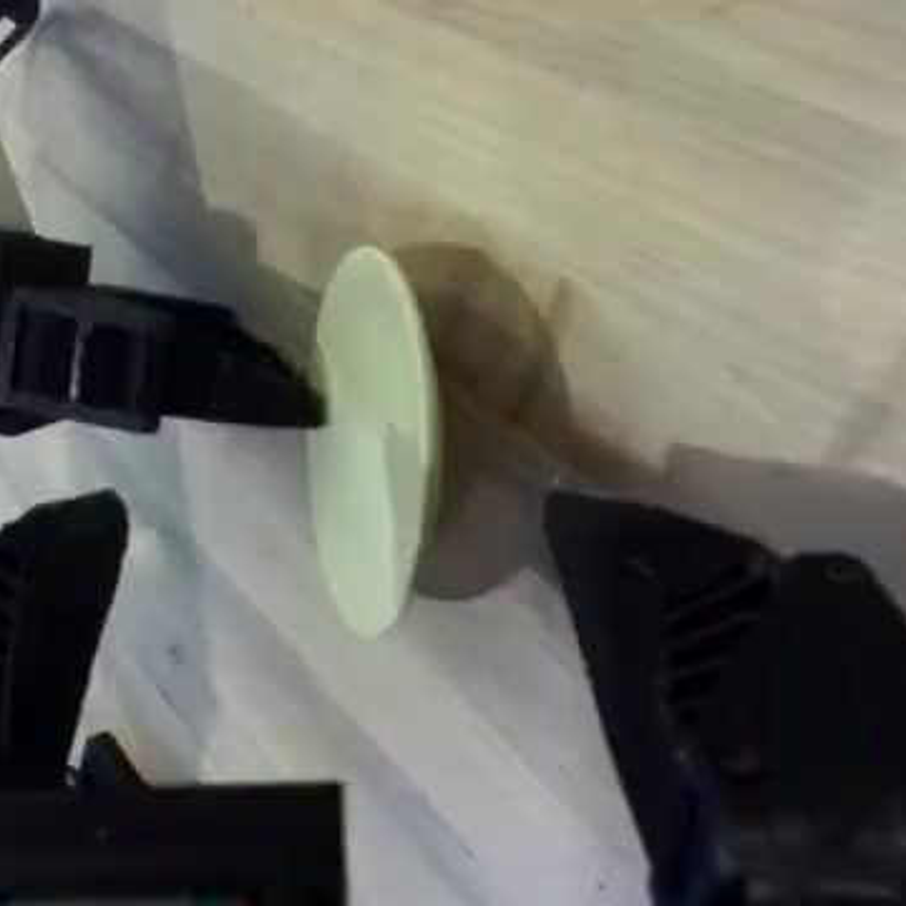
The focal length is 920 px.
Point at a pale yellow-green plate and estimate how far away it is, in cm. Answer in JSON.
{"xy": [376, 449], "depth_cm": 26.4}
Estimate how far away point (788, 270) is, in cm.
20.8
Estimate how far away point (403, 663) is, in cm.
31.7
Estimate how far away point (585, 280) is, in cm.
24.5
